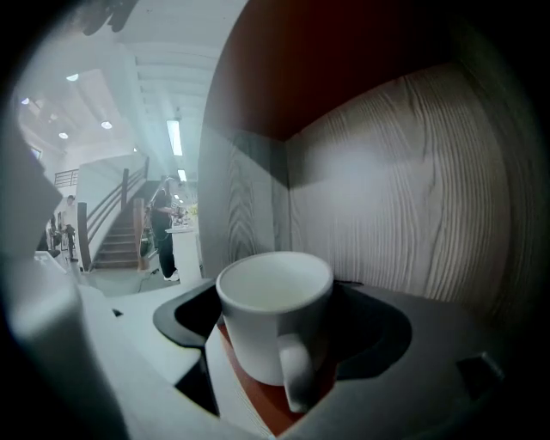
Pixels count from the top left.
For this image, determine the depth of the spot at pixel (278, 117). Answer in a sentence.
The camera is separated from the spot at pixel (278, 117) by 147mm.

The spot at pixel (376, 196) closer than 200mm to the lens?
yes

Estimate, in the real 3D scene, the distance from the spot at pixel (311, 204) to the spot at pixel (278, 117). Answer in a sentence.
The distance from the spot at pixel (311, 204) to the spot at pixel (278, 117) is 129mm.

How far does the camera sit from the spot at pixel (309, 312)? Answer in a sentence.
The camera's distance to the spot at pixel (309, 312) comes out to 69mm.

What distance is there between the spot at pixel (262, 149) and the spot at pixel (233, 256)? Answer in a sentence.
The distance from the spot at pixel (262, 149) to the spot at pixel (233, 256) is 160mm.

Of the two, the spot at pixel (233, 256) and the spot at pixel (266, 221), which one is farther back? Answer in a sentence.
Of the two, the spot at pixel (233, 256) and the spot at pixel (266, 221), the farther is the spot at pixel (266, 221).

What's the depth to the spot at pixel (311, 204)? Answer in a sentence.
From the lens, the spot at pixel (311, 204) is about 181mm away.

what depth is the spot at pixel (262, 149) at
Answer in a sentence.
The distance from the camera to the spot at pixel (262, 149) is 185mm.

